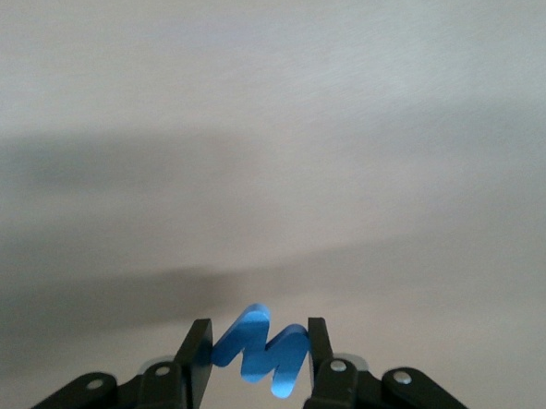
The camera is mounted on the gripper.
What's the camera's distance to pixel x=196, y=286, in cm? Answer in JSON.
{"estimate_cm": 22.7}
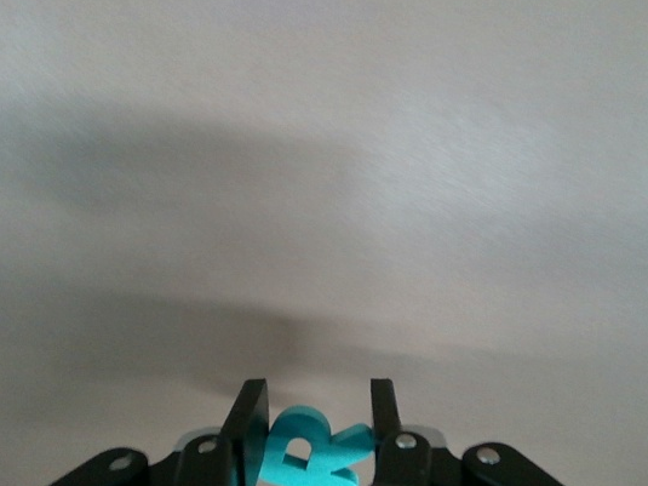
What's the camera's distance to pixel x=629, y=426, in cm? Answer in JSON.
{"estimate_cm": 22.6}
